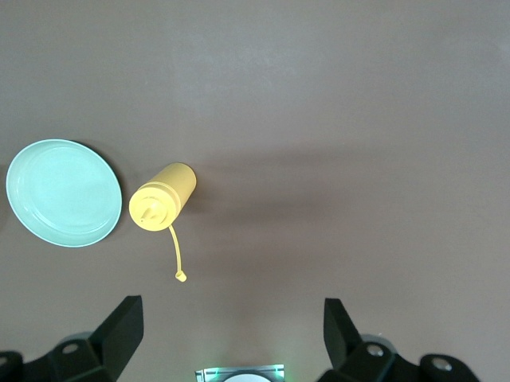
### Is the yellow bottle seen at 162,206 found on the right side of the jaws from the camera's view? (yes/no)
No.

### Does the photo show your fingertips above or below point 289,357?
Above.

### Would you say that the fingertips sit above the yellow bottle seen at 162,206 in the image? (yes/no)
No.

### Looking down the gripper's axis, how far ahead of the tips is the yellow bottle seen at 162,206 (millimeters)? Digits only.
237

